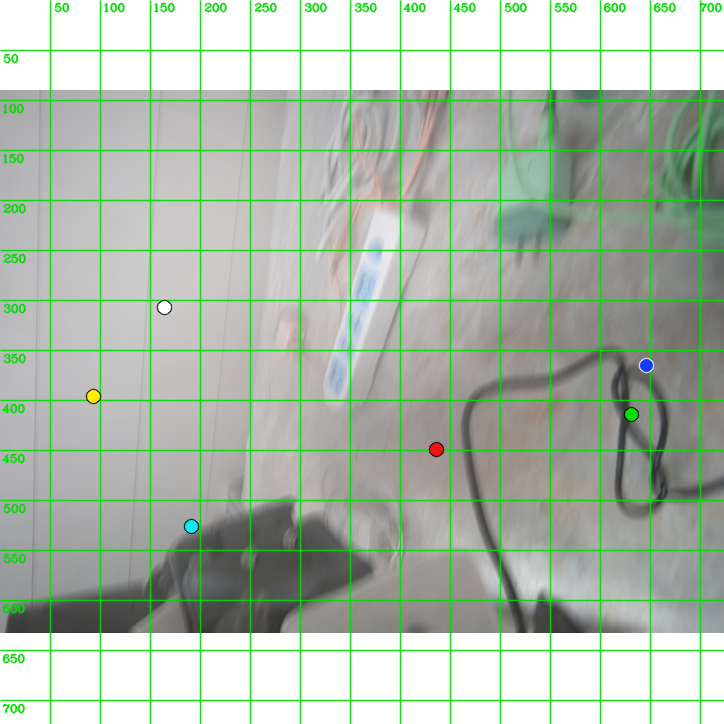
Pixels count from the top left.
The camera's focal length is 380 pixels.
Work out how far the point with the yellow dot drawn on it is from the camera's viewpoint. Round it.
Looks like 66 centimetres.
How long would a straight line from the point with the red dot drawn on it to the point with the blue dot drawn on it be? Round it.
About 17 centimetres.
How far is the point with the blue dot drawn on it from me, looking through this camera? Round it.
It's about 19 centimetres away.
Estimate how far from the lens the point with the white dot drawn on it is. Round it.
About 69 centimetres from the camera.
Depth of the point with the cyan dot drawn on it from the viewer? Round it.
Roughly 77 centimetres.
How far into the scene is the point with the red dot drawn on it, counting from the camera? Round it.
The point with the red dot drawn on it sits about 32 centimetres away.
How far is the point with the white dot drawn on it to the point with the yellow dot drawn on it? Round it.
They're about 17 centimetres apart.
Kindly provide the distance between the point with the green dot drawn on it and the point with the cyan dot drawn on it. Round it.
Estimated: 80 centimetres.
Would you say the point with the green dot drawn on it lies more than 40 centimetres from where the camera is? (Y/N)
N
